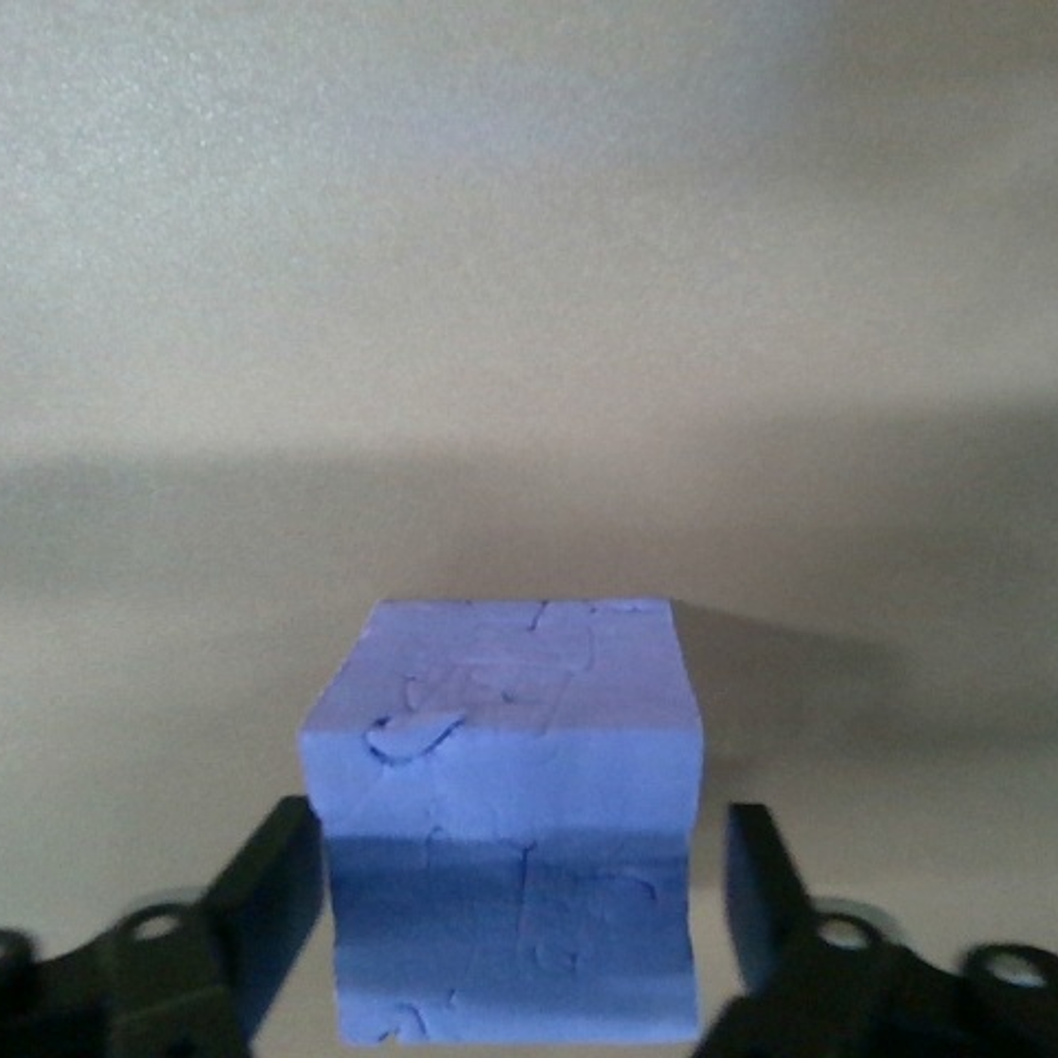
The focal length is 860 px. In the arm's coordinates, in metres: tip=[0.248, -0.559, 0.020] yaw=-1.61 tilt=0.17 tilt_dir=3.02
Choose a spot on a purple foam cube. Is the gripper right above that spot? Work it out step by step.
Purple foam cube: at (505, 816)
Spot straight below the gripper: (524, 861)
Gap right in the picture ≈ 0.000 m
Gap up in the picture ≈ 0.029 m
Picture right, in the arm's axes = (cos(yaw), sin(yaw)) = (cos(-1.61), sin(-1.61)) = (-0.039, -0.999)
Picture up, in the arm's axes = (-sin(yaw), cos(yaw)) = (0.999, -0.039)
Move = gap right × picture right + gap up × picture up = 0.000 × (-0.039, -0.999) + 0.029 × (0.999, -0.039) = (0.029, -0.001) m
Target = tip + move = (0.248, -0.559) + (0.029, -0.001) = (0.277, -0.560) m
Length of the move = √(0.029² + (-0.001)²) = 0.029 m
Lined up (within 0.02 m)? 0.029 ≥ 0.02, so no
